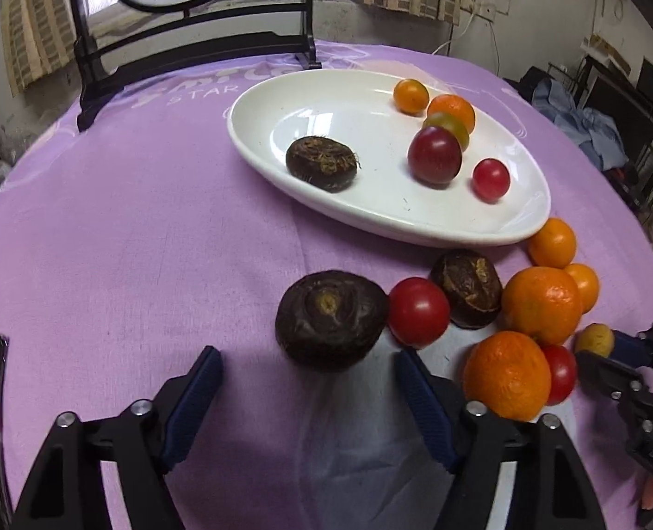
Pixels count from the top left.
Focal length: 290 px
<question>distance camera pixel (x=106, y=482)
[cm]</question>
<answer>Around 7 centimeters.</answer>
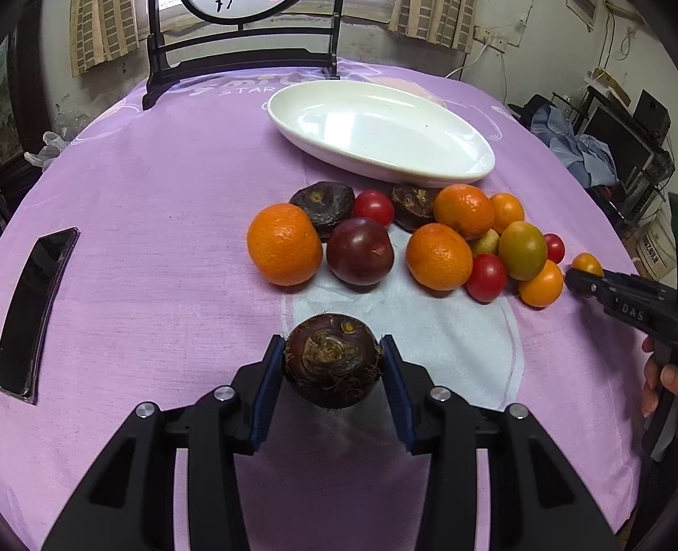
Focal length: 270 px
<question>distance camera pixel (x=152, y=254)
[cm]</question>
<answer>Around 16 centimeters.</answer>
